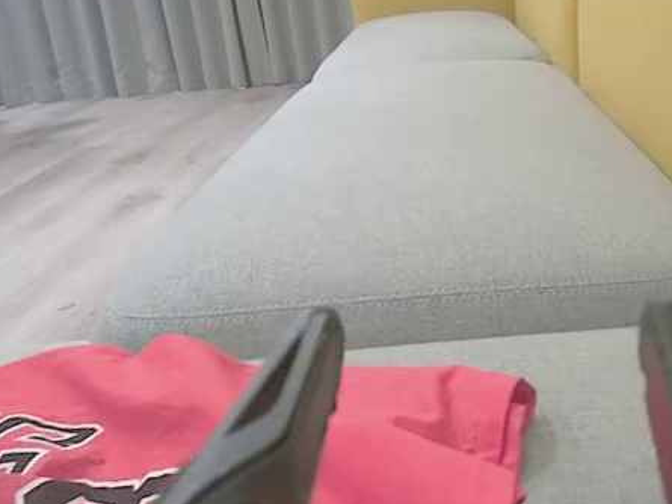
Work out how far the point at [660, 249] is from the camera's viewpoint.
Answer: 59.3 cm.
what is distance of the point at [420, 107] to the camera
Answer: 107.7 cm.
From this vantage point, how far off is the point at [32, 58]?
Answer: 380.8 cm.
